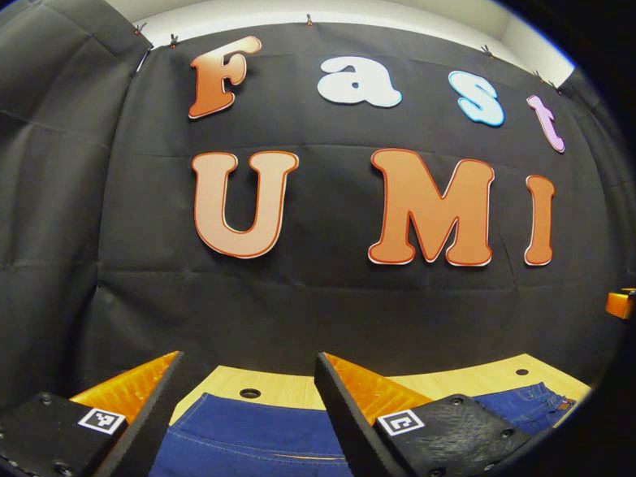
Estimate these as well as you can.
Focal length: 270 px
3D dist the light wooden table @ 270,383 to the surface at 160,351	14.8 in
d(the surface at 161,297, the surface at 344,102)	31.6 in
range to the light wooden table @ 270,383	23.6 in
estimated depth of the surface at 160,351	25.2 in
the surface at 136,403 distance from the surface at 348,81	30.9 in
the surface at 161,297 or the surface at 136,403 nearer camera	the surface at 136,403
